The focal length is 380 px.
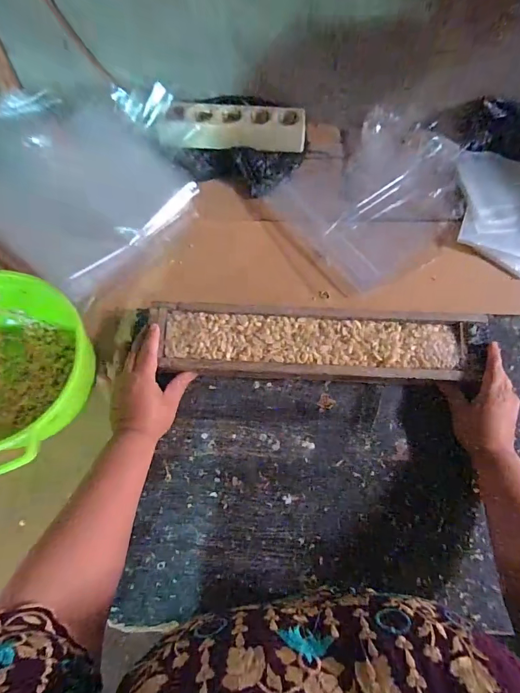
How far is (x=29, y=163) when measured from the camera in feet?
2.33

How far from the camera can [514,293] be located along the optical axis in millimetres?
555

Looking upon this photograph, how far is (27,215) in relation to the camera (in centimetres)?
74.3

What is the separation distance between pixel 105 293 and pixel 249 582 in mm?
426

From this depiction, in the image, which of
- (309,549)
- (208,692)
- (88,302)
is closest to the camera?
(208,692)

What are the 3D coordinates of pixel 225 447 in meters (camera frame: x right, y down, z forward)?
(-0.041, 0.130, 0.475)

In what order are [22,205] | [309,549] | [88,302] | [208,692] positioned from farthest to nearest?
1. [22,205]
2. [88,302]
3. [309,549]
4. [208,692]

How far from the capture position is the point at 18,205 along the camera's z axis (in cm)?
73.0

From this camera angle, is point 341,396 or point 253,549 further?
point 341,396

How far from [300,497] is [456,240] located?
17.49 inches

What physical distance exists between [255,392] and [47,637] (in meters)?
0.31

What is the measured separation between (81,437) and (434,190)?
2.298 feet

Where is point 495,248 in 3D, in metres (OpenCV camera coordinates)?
(0.357, -0.143, 0.571)

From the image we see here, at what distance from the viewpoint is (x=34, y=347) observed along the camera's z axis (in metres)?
0.55

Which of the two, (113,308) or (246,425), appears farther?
(113,308)

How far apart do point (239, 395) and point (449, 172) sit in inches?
19.29

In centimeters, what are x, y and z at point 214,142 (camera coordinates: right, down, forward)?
(-6.8, -31.6, 65.5)

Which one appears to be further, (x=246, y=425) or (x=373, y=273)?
(x=373, y=273)

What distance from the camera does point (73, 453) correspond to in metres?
0.64

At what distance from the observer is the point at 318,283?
575 mm

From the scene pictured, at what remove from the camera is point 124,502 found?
15.02 inches

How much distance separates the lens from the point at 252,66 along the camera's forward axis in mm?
602

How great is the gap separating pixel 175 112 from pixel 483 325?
552 mm
